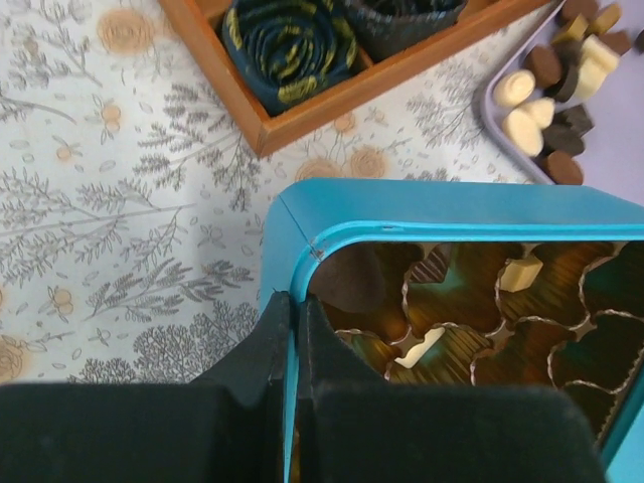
the spot at [419, 36] or the spot at [612, 224] farther away:
the spot at [419, 36]
3D dist the spot at [615, 28] to the spot at [2, 113]:
51.9 cm
the spot at [2, 113] distance from viewpoint:
27.9 cm
distance camera to the spot at [497, 459]:
3.1 cm
the spot at [44, 237] camera depth:
27.1 cm
camera depth of the spot at [310, 162]:
32.3 cm
range to the spot at [615, 28]:
41.4 cm
